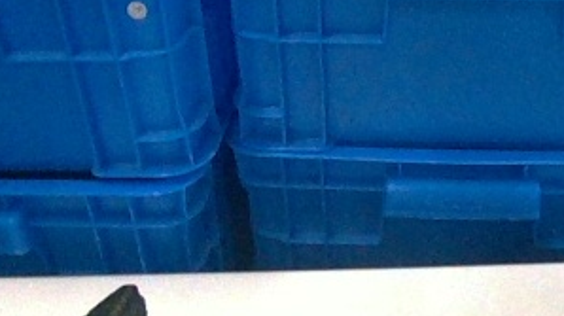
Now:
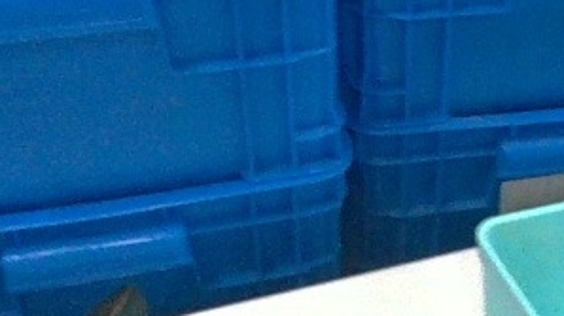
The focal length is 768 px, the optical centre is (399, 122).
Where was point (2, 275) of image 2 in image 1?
[381, 199]
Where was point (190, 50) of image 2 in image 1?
out of view
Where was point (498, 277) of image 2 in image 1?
out of view
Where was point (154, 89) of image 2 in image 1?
[546, 56]
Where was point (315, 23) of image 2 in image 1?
out of view
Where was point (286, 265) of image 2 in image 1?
out of view
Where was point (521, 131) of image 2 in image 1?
out of view
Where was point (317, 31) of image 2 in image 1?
out of view
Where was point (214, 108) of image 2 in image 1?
out of view
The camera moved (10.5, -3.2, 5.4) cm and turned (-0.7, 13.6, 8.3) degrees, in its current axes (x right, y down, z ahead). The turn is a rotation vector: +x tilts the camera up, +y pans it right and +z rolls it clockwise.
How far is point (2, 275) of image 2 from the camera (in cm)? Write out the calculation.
Match in image 1: (381, 199)
Lens distortion: small
With the camera's turn undone = (381, 199) rotated by (0.7, -13.6, -8.3) degrees = (206, 207)
Shift in x = 206 - 2 = 204 px
Pixels from centre = 206 - 399 = -193 px
Depth = (focal length × move right - pixels from centre × move ahead) / shift = (768 × 10.5 - (-193) × 5.4) / 204 = (8064 - (-1042.2)) / 204 = 9106.2 / 204 = 44.6 cm
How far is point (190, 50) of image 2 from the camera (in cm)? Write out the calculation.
Match in image 1: out of view, so can't triangulate
Estimated depth ≈ 41.3 cm
